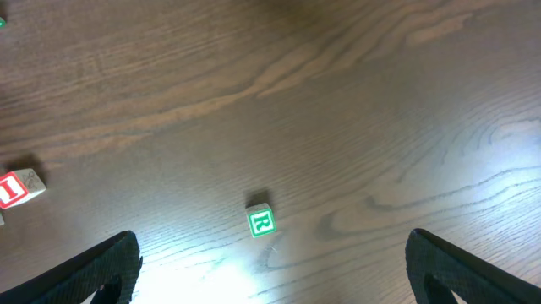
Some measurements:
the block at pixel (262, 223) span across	1.2 inches
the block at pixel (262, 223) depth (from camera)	13.1 inches
